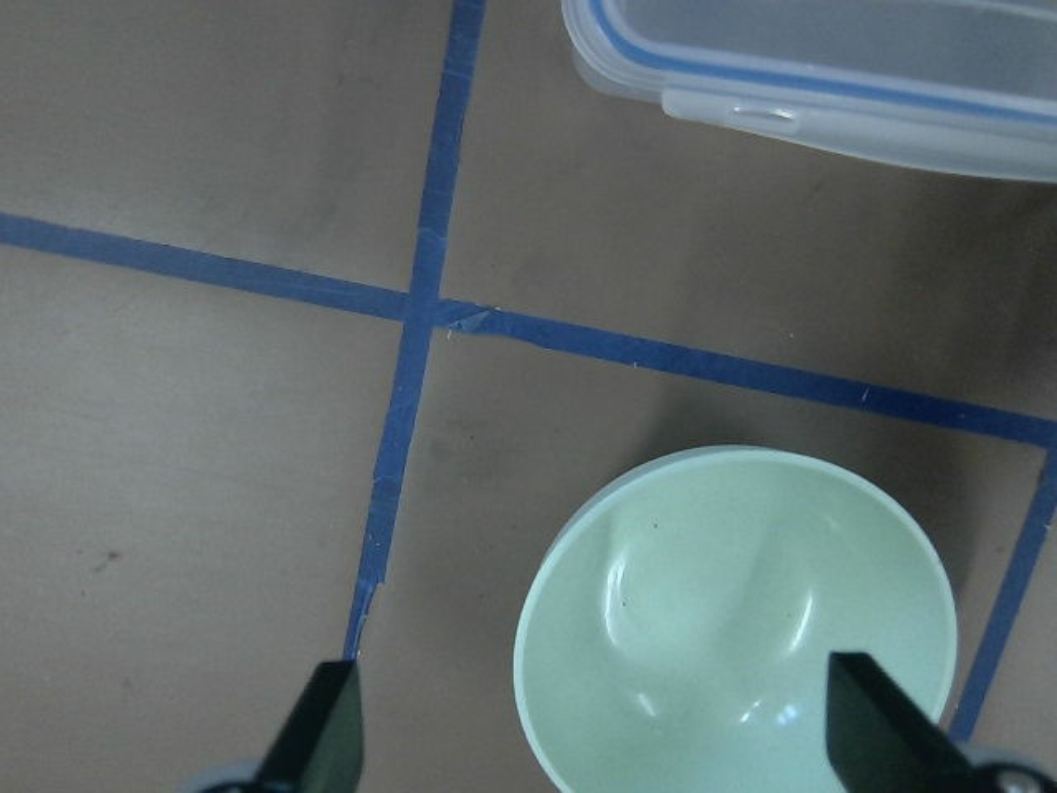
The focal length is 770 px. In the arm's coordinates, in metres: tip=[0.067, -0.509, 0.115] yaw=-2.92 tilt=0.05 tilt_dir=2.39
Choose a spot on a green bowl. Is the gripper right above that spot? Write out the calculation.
Green bowl: pixel (691, 602)
Where the gripper would land: (566, 558)
Error right in the image ≈ 0.049 m
Error up in the image ≈ -0.038 m
Image right, in the arm's axes = (cos(yaw), sin(yaw)) = (cos(-2.92), sin(-2.92)) = (-0.976, -0.220)
Image up, in the arm's axes = (-sin(yaw), cos(yaw)) = (0.220, -0.976)
Move = error right × image right + error up × image up = 0.049 × (-0.976, -0.220) + (-0.038) × (0.220, -0.976) = (-0.056, 0.026) m
New position = tip + move = (0.067, -0.509) + (-0.056, 0.026) = (0.011, -0.483) m
Length of the move = √((-0.056)² + 0.026²) = 0.062 m
Lined up (within 0.02 m)? 0.062 ≥ 0.02, so no
